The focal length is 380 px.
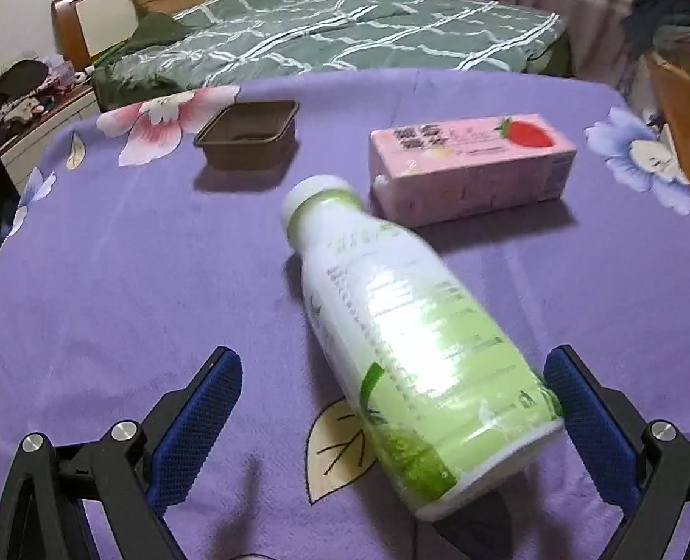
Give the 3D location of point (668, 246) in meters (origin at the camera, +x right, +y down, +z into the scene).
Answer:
(0.211, -0.018, 0.178)

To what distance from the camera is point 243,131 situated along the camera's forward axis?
28.0cm

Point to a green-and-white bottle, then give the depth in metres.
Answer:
(410, 336), 0.097 metres

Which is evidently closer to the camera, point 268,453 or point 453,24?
point 268,453

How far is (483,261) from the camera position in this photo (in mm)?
187

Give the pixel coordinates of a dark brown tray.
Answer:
(249, 135)

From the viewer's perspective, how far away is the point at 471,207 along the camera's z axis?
20.1 cm

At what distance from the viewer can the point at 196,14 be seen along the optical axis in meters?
1.50

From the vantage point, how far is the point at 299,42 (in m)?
1.00

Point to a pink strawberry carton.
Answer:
[471, 165]

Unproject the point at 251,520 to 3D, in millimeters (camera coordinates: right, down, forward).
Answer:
(-38, 91, 118)

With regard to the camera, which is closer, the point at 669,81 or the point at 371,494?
the point at 371,494

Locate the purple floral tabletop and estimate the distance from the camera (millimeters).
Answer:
(118, 287), 195 millimeters

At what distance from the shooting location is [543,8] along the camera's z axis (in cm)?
189.8

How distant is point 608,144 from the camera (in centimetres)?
24.7

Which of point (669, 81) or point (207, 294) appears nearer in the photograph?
point (207, 294)

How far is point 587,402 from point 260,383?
125mm

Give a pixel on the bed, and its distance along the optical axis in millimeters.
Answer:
(331, 31), 1085 millimeters

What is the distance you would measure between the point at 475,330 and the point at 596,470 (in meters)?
0.05

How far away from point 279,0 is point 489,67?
1697 millimetres

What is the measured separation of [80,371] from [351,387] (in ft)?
0.51

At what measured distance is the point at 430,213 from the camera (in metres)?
0.20
